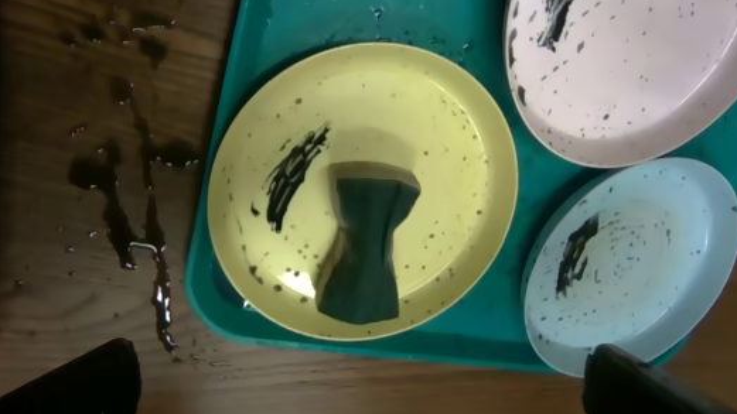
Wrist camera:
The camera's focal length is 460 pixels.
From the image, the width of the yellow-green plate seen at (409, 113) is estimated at 19 centimeters.
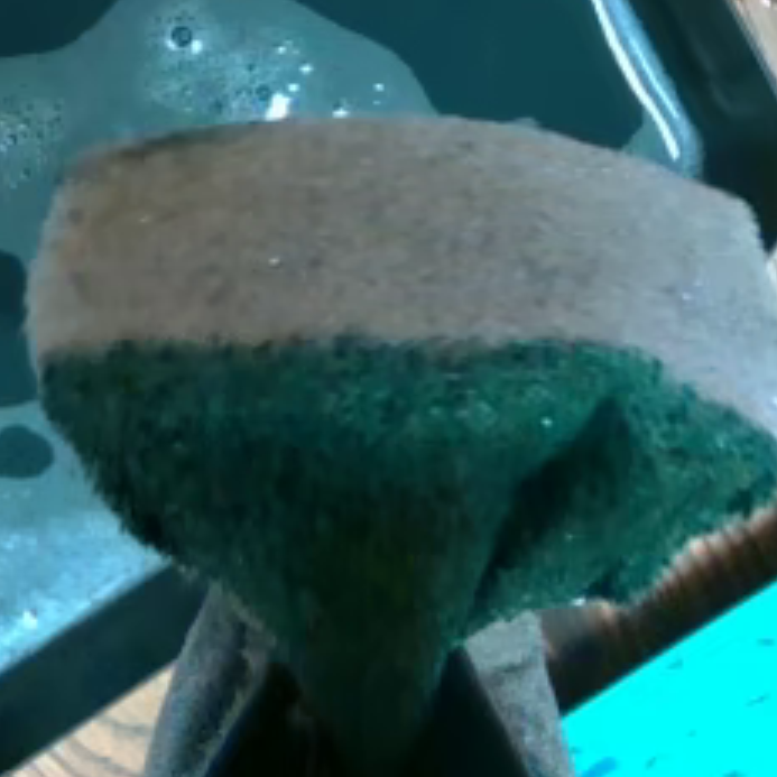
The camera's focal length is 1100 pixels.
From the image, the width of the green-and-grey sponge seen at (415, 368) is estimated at 5 centimeters.
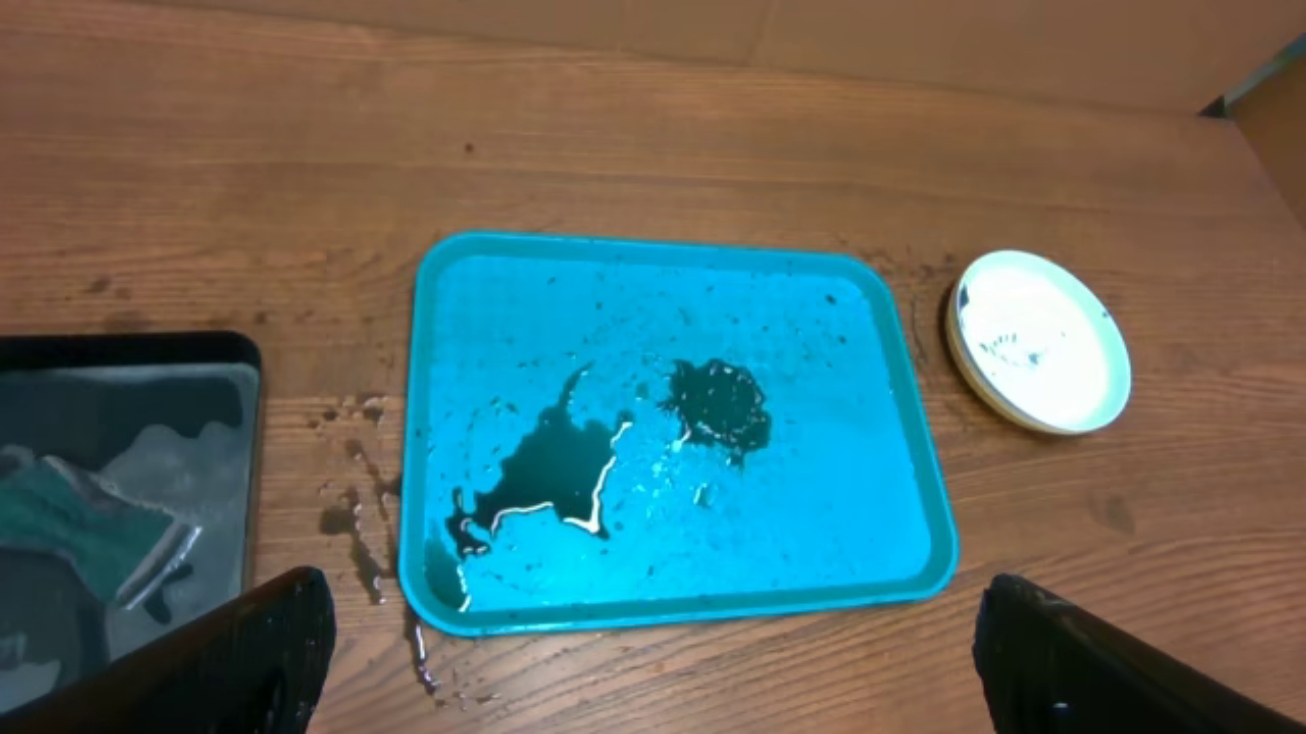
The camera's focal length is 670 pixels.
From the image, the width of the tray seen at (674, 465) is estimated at 41 centimeters.
